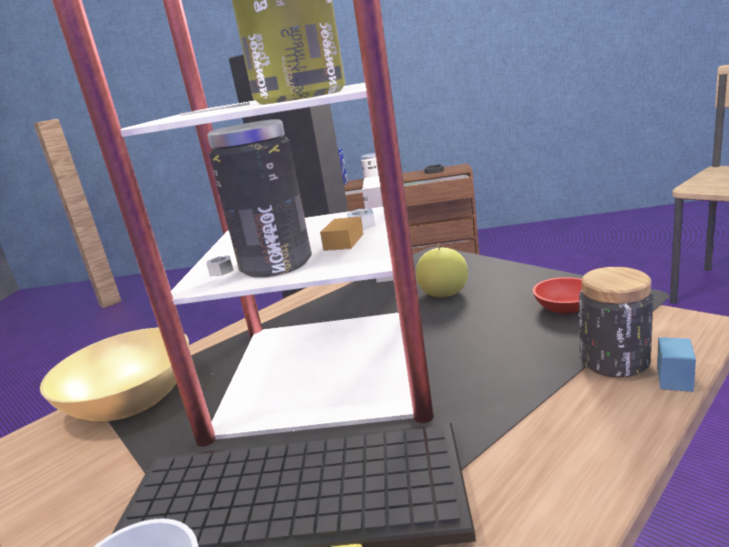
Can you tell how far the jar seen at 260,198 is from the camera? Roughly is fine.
~50 cm

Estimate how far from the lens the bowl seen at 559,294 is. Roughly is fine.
~75 cm

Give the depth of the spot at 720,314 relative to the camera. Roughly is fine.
~200 cm

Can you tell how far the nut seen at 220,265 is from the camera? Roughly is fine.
~55 cm

